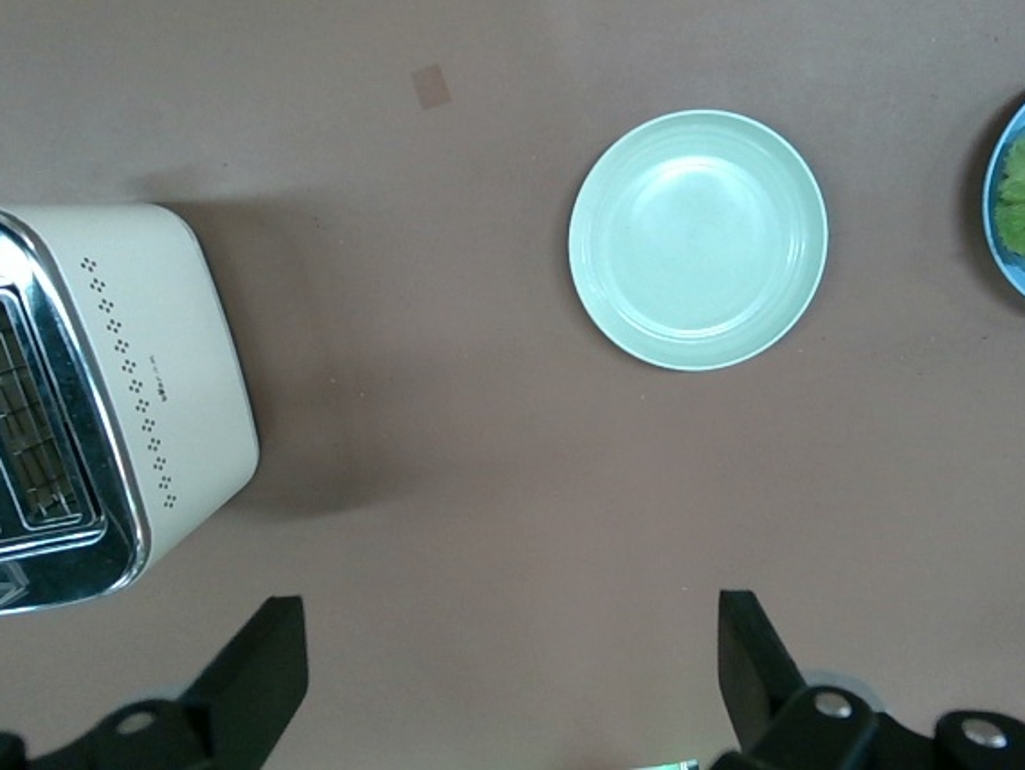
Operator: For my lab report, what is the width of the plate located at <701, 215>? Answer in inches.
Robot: About 7.8 in across.
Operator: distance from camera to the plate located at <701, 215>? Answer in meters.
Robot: Around 0.547 m.
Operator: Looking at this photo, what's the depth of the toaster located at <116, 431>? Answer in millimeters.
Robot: Roughly 415 mm from the viewpoint.
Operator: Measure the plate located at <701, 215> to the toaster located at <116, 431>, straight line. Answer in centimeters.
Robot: Straight line: 42.8 cm.
